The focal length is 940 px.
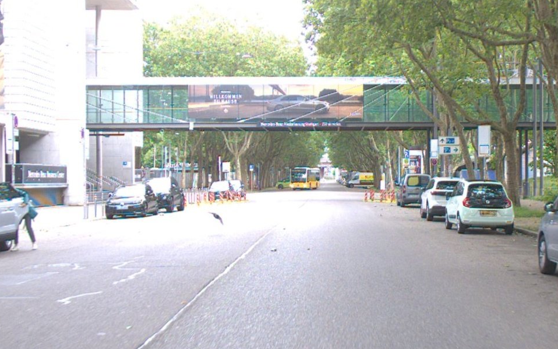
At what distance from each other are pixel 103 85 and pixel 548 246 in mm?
52735

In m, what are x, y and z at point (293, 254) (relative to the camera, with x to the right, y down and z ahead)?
(0.30, 1.55, 19.11)

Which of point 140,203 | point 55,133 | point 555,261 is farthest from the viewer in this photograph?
point 55,133

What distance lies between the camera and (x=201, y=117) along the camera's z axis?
6501 centimetres

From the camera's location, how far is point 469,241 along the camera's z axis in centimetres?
2383

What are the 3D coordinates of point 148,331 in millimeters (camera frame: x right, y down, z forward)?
(-1305, 1515, 9660)

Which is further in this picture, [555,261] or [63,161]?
[63,161]

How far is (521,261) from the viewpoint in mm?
18099

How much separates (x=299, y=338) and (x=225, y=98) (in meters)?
56.4

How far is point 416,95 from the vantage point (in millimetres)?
57210

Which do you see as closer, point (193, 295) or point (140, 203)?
point (193, 295)

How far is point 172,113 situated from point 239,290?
52.9 metres

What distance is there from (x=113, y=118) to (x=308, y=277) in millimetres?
52098

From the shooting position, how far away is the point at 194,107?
213 ft

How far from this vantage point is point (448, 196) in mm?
34808

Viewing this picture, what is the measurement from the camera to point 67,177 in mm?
59773

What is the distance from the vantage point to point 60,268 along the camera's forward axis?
17.4m

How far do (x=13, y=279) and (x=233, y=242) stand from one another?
27.1ft

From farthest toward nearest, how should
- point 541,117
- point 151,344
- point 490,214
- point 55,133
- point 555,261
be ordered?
point 541,117 > point 55,133 > point 490,214 > point 555,261 > point 151,344

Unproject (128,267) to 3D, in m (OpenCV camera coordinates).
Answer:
(-2.64, 1.57, 16.95)

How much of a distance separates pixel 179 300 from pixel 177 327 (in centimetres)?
237

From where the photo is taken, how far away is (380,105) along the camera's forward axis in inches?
2531

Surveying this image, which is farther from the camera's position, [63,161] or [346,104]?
[346,104]
